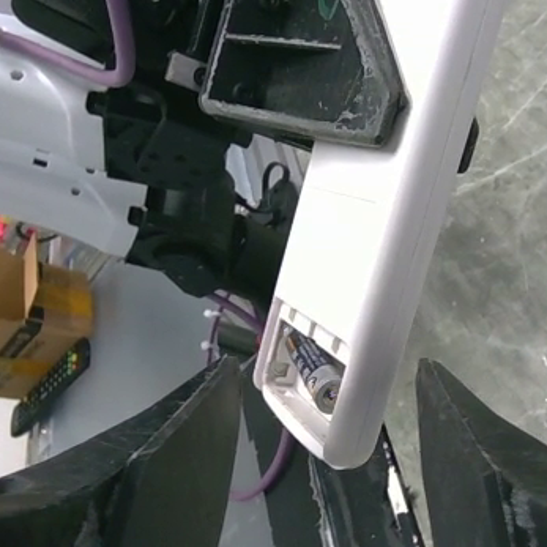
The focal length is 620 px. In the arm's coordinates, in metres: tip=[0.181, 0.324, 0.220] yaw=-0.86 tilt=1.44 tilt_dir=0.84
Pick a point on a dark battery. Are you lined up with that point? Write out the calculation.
Dark battery: at (317, 371)
Where the gripper would land if it went straight down: (341, 378)
Gap right in the image ≈ -0.013 m
Gap up in the image ≈ 0.007 m
Image right, in the arm's axes = (cos(yaw), sin(yaw)) = (cos(-0.86), sin(-0.86)) = (0.652, -0.758)
Image up, in the arm's axes = (-sin(yaw), cos(yaw)) = (0.758, 0.652)
Move = gap right × image right + gap up × image up = -0.013 × (0.652, -0.758) + 0.007 × (0.758, 0.652) = (-0.003, 0.014) m
Goal = tip + move = (0.181, 0.324) + (-0.003, 0.014) = (0.178, 0.338) m
Distance to move = √((-0.003)² + 0.014²) = 0.014 m
Lined up (within 0.02 m)? 0.014 < 0.02, so yes
